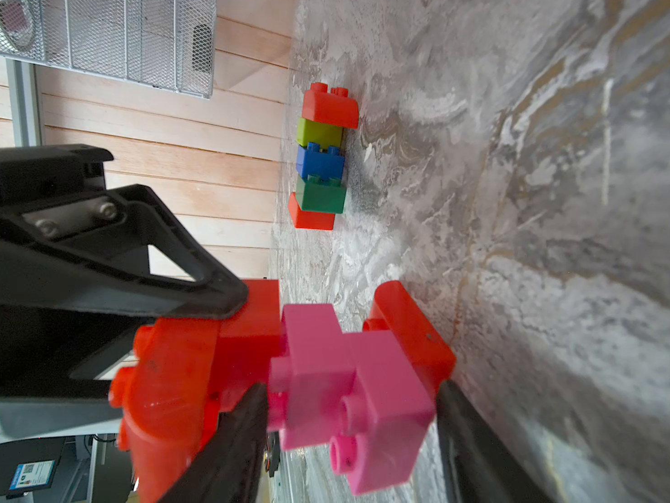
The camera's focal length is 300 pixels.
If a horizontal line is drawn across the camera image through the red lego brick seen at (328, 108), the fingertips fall below it.
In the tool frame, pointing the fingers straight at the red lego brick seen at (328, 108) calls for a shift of 2.0 cm left and 6.2 cm up.
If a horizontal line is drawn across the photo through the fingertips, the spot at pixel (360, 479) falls below it.
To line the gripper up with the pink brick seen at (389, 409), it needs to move 0.9 cm right.
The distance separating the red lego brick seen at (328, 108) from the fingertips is 17.0 cm.
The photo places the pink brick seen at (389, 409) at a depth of 8.3 cm.
